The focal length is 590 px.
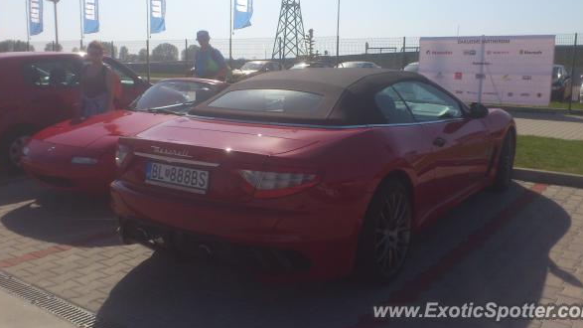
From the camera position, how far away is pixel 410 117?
14.7ft

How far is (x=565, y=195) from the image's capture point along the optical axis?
6.47m

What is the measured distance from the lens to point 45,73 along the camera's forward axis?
7.85m

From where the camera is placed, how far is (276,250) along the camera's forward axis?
328 centimetres

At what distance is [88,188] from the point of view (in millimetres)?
5686

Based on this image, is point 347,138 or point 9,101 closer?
point 347,138

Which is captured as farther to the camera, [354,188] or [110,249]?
[110,249]

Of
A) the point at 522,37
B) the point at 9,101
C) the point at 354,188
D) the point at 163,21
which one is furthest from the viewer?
the point at 163,21

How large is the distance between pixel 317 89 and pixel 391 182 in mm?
893

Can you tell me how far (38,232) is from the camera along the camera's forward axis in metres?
5.21

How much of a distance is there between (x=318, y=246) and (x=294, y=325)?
20.3 inches

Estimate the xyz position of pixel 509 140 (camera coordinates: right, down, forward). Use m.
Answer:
(2.45, -0.26, 6.59)

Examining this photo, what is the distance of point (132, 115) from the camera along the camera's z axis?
6.59 metres

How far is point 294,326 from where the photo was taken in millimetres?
3455

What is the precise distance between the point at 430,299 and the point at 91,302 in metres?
2.18

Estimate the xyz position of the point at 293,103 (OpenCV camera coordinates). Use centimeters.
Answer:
(1, -43, 417)

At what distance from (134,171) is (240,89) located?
4.12 ft

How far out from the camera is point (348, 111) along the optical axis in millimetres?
3941

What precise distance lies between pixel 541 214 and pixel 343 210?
3153 millimetres

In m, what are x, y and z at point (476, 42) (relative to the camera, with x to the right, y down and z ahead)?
(5.06, -3.33, 16.03)

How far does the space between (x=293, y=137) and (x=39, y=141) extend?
3.64m

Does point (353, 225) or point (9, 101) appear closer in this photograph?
point (353, 225)

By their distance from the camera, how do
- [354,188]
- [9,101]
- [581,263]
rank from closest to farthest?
[354,188] → [581,263] → [9,101]
